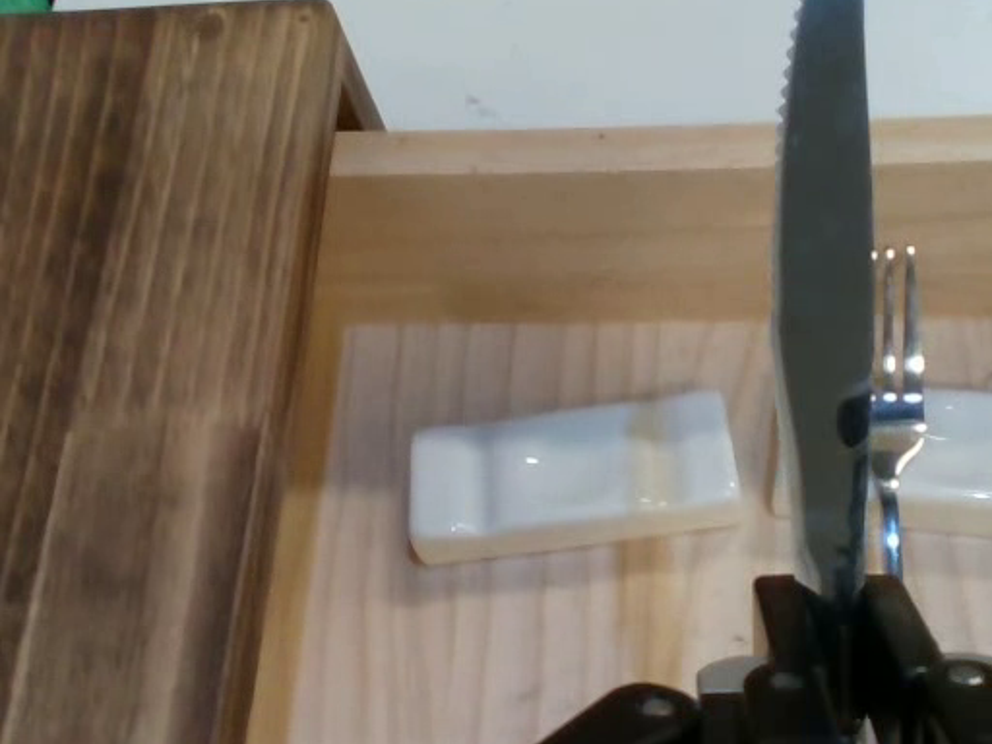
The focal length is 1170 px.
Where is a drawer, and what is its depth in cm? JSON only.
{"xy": [510, 274], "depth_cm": 38.1}
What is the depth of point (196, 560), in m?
0.270
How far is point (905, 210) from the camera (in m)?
0.341
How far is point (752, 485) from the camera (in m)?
0.381
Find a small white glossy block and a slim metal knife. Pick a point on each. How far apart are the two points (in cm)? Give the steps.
Small white glossy block: pixel (609, 473), depth ≈ 36.7 cm
Slim metal knife: pixel (824, 231), depth ≈ 14.8 cm
Offset in the image plane ≈ 4.7 cm
Depth offset = 36.7 − 14.8 = 21.9 cm
Total distance = √(offset in the image plane² + depth offset²) = √(4.7² + 21.9²) = 22.4 cm
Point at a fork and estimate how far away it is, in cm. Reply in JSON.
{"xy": [898, 405], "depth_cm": 35.9}
